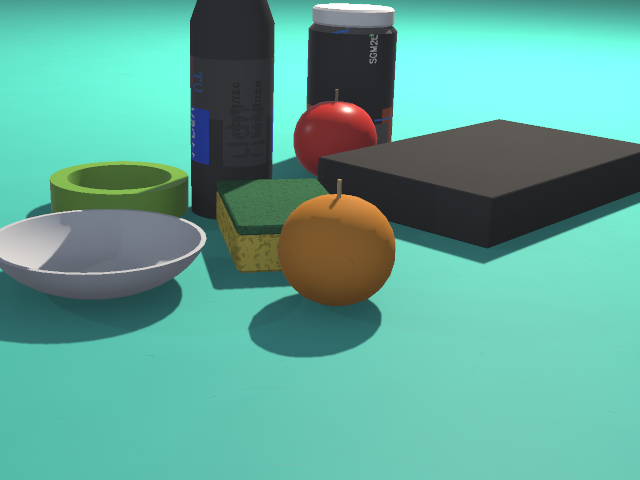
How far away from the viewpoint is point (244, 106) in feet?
2.269

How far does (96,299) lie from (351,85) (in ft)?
1.270

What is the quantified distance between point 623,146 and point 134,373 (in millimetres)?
520

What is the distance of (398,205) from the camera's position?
71.6cm

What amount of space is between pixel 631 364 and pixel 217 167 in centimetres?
32.9

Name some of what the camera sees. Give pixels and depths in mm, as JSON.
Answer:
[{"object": "jar", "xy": [354, 60], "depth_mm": 858}]

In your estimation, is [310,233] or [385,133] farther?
[385,133]

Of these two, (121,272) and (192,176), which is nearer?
(121,272)

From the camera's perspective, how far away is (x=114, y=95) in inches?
47.44

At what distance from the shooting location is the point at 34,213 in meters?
0.717

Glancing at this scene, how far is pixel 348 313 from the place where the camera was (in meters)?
0.551

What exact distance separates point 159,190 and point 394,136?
38.3 centimetres

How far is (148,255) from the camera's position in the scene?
615 millimetres

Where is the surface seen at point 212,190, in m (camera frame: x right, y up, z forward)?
(-0.077, 0.036, 0.710)

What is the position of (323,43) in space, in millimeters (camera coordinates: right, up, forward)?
(3, 171, 863)

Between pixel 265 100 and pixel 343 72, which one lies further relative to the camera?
pixel 343 72

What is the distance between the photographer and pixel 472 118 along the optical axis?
113.2 centimetres

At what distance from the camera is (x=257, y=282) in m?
0.594
